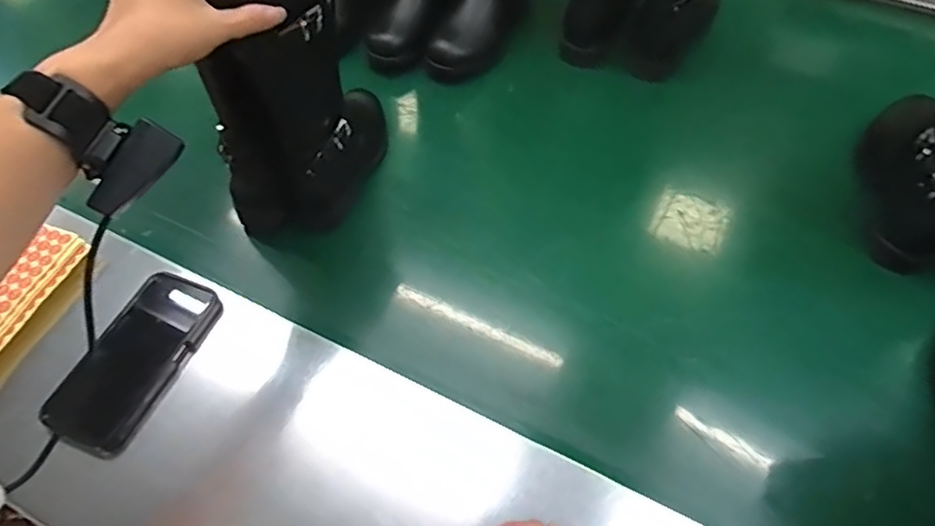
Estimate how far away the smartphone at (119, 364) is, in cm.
54.8
